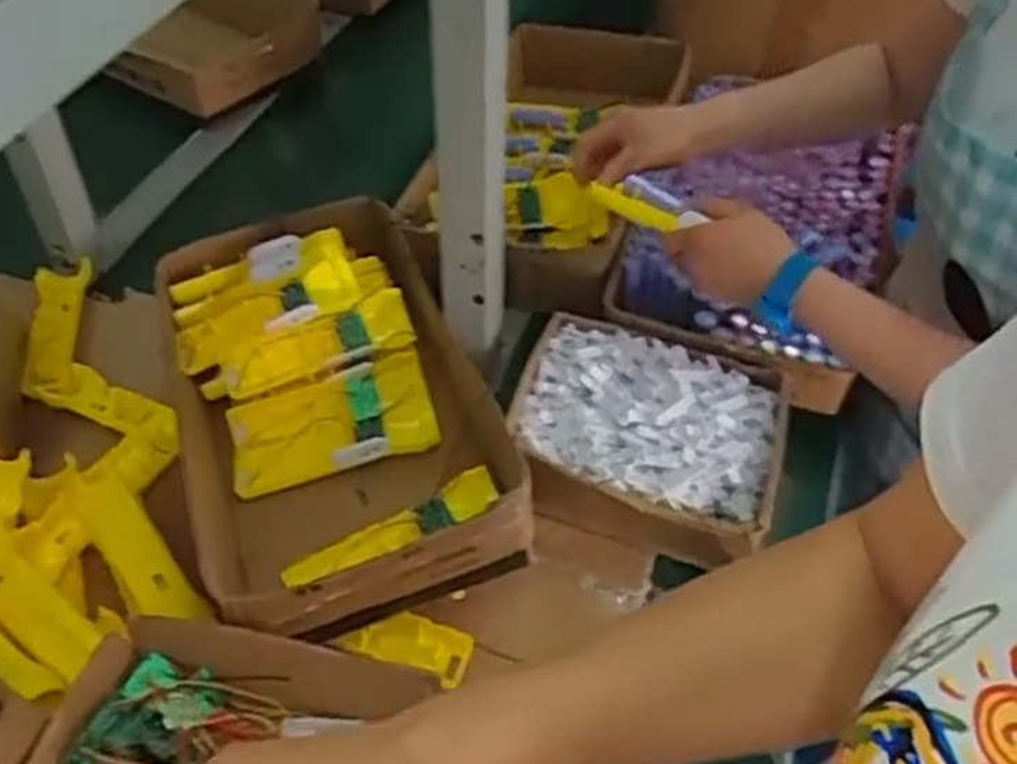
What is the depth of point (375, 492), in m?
0.739
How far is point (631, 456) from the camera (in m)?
0.745
